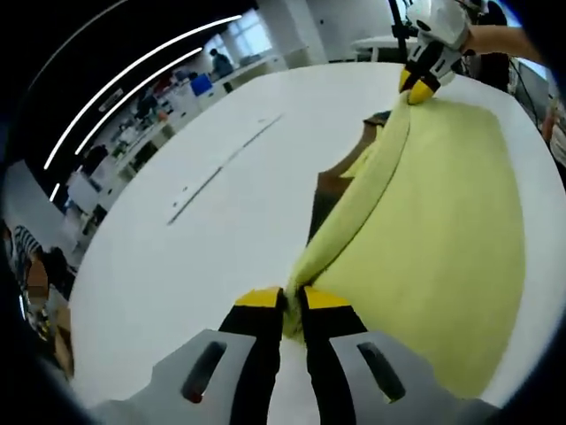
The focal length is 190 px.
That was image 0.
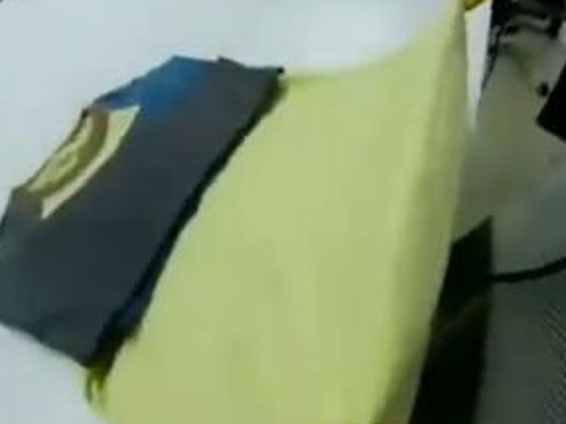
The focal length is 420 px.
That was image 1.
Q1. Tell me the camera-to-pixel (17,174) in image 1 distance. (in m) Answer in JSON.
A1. {"value_m": 0.384}

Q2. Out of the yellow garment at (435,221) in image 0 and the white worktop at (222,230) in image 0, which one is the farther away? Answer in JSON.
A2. {"value": "white worktop"}

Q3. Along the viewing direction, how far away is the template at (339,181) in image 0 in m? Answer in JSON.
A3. {"value_m": 0.180}

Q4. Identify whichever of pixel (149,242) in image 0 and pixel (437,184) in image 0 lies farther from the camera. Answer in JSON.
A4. {"value": "pixel (149,242) in image 0"}

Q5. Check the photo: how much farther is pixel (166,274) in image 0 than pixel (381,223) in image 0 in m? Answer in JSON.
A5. {"value_m": 0.055}

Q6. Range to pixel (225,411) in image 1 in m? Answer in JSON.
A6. {"value_m": 0.218}

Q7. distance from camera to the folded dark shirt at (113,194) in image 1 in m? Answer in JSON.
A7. {"value_m": 0.339}

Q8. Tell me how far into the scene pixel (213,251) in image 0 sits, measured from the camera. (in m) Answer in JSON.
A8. {"value_m": 0.187}

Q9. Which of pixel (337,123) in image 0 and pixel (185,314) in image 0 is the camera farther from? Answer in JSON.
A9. {"value": "pixel (337,123) in image 0"}

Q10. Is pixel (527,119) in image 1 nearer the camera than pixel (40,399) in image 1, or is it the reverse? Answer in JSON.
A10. {"value": "pixel (40,399) in image 1"}

